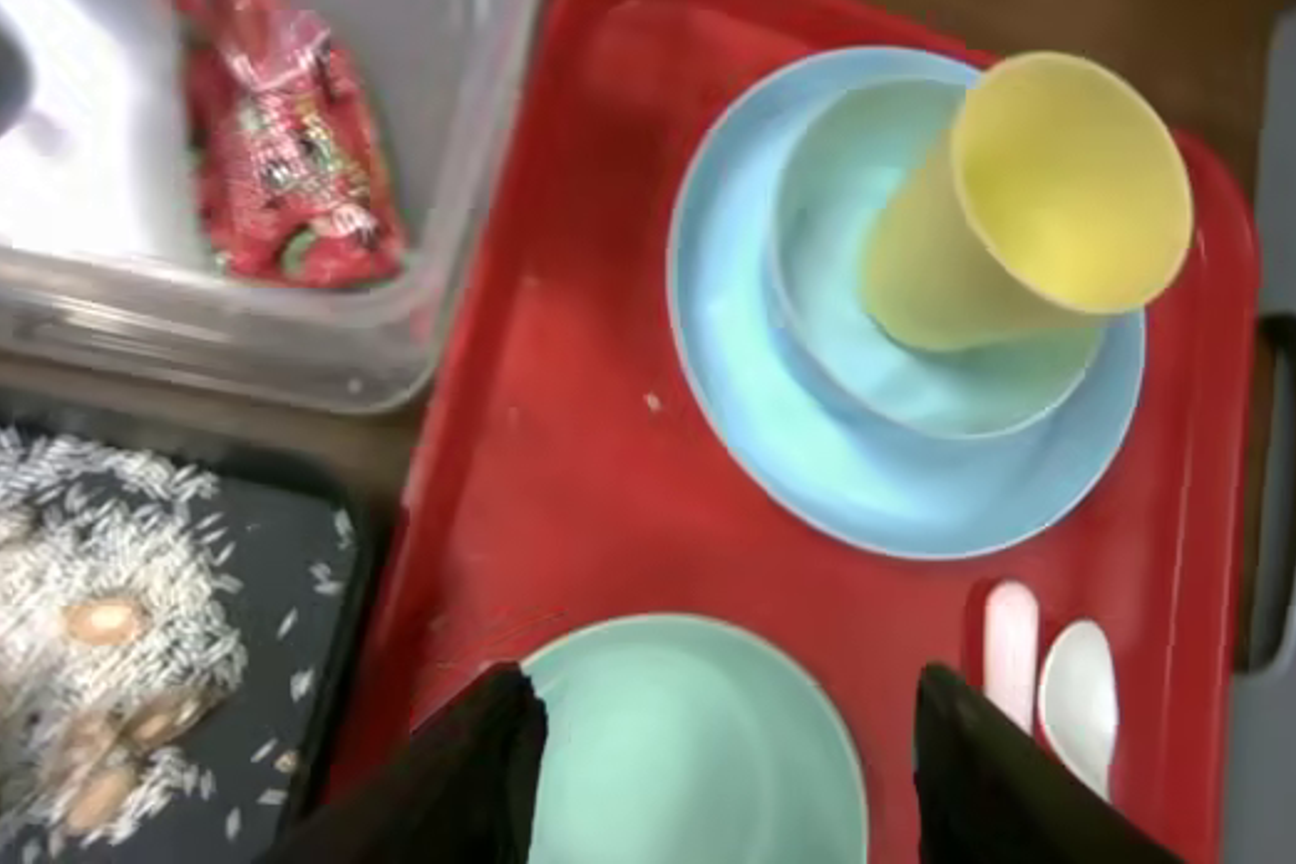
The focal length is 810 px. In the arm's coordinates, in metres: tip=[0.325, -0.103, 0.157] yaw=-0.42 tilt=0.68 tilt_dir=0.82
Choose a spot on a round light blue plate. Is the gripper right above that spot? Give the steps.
Round light blue plate: pixel (753, 443)
Spot straight below the gripper: (599, 623)
Error right in the picture ≈ 0.051 m
Error up in the picture ≈ 0.057 m
Picture right, in the arm's axes = (cos(yaw), sin(yaw)) = (cos(-0.42), sin(-0.42)) = (0.913, -0.408)
Picture up, in the arm's axes = (-sin(yaw), cos(yaw)) = (0.408, 0.913)
Move = error right × picture right + error up × picture up = 0.051 × (0.913, -0.408) + 0.057 × (0.408, 0.913) = (0.070, 0.031) m
Goal = tip + move = (0.325, -0.103) + (0.070, 0.031) = (0.395, -0.072) m
Distance to move = √(0.070² + 0.031²) = 0.077 m
Lined up (within 0.02 m)? 0.077 ≥ 0.02, so no
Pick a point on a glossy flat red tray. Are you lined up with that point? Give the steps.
Glossy flat red tray: pixel (557, 470)
Spot straight below the gripper: (599, 623)
Error right in the picture ≈ -0.013 m
Error up in the picture ≈ 0.046 m
Picture right, in the arm's axes = (cos(yaw), sin(yaw)) = (cos(-0.42), sin(-0.42)) = (0.913, -0.408)
Picture up, in the arm's axes = (-sin(yaw), cos(yaw)) = (0.408, 0.913)
Move = error right × picture right + error up × picture up = -0.013 × (0.913, -0.408) + 0.046 × (0.408, 0.913) = (0.007, 0.047) m
Goal = tip + move = (0.325, -0.103) + (0.007, 0.047) = (0.332, -0.056) m
Distance to move = √(0.007² + 0.047²) = 0.048 m
Lined up (within 0.02 m)? 0.048 ≥ 0.02, so no
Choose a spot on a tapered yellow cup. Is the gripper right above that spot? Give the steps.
Tapered yellow cup: pixel (1039, 207)
Spot straight below the gripper: (599, 623)
Error right in the picture ≈ 0.130 m
Error up in the picture ≈ 0.129 m
Picture right, in the arm's axes = (cos(yaw), sin(yaw)) = (cos(-0.42), sin(-0.42)) = (0.913, -0.408)
Picture up, in the arm's axes = (-sin(yaw), cos(yaw)) = (0.408, 0.913)
Move = error right × picture right + error up × picture up = 0.130 × (0.913, -0.408) + 0.129 × (0.408, 0.913) = (0.171, 0.065) m
Goal = tip + move = (0.325, -0.103) + (0.171, 0.065) = (0.496, -0.038) m
Distance to move = √(0.171² + 0.065²) = 0.183 m
Lined up (within 0.02 m)? 0.183 ≥ 0.02, so no
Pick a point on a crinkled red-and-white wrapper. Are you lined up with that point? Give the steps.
Crinkled red-and-white wrapper: pixel (284, 145)
Spot straight below the gripper: (599, 623)
Error right in the picture ≈ -0.100 m
Error up in the picture ≈ 0.140 m
Picture right, in the arm's axes = (cos(yaw), sin(yaw)) = (cos(-0.42), sin(-0.42)) = (0.913, -0.408)
Picture up, in the arm's axes = (-sin(yaw), cos(yaw)) = (0.408, 0.913)
Move = error right × picture right + error up × picture up = -0.100 × (0.913, -0.408) + 0.140 × (0.408, 0.913) = (-0.034, 0.169) m
Goal = tip + move = (0.325, -0.103) + (-0.034, 0.169) = (0.291, 0.066) m
Distance to move = √((-0.034)² + 0.169²) = 0.172 m
Lined up (within 0.02 m)? 0.172 ≥ 0.02, so no
